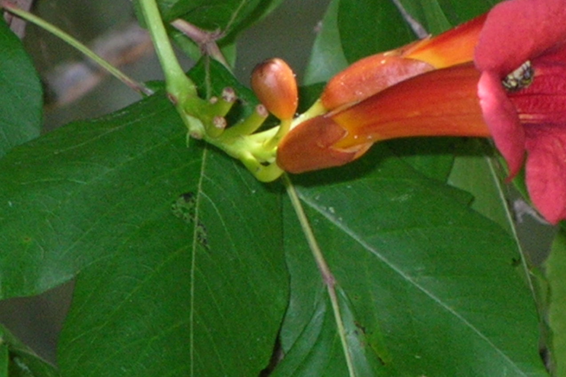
What's the overall length of the unopened flower bud? Give it in millimeters. approx. 10 mm
Checking: how far is the unopened flower bud from my camera right now? Give it in millimeters. approx. 254 mm
width of the unopened flower bud? Give it in millimeters. approx. 7 mm
